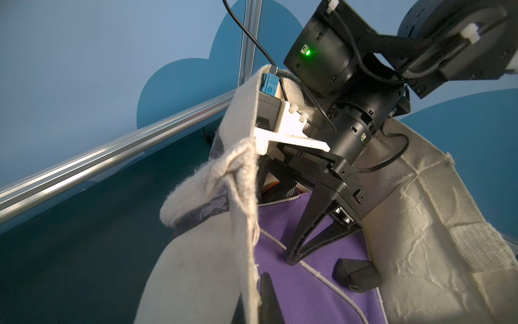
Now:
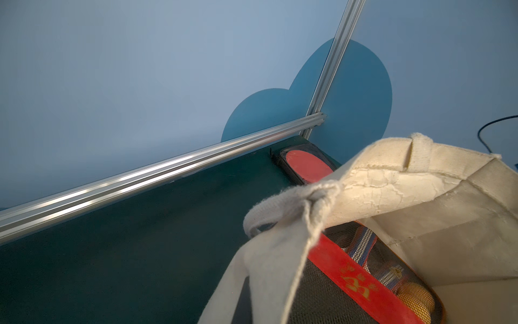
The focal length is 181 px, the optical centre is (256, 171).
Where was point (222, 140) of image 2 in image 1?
[138, 127]
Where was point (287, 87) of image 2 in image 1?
[206, 55]
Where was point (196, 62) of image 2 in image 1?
[56, 26]
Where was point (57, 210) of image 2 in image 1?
out of view
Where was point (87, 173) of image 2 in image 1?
out of view
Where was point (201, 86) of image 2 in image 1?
[78, 61]
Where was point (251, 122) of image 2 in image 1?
[172, 102]
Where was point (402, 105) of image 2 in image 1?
hidden
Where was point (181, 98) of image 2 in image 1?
[50, 80]
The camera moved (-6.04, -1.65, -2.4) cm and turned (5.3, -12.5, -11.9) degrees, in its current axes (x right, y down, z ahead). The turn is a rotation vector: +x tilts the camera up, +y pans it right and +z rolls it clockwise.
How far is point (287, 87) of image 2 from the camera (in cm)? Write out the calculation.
In image 1: (206, 55)
Lens distortion: small, but non-square pixels can throw off triangulation
Depth ≈ 55.3 cm
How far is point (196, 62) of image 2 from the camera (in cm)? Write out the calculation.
In image 1: (56, 26)
Lens distortion: small, but non-square pixels can throw off triangulation
Depth ≈ 34.9 cm
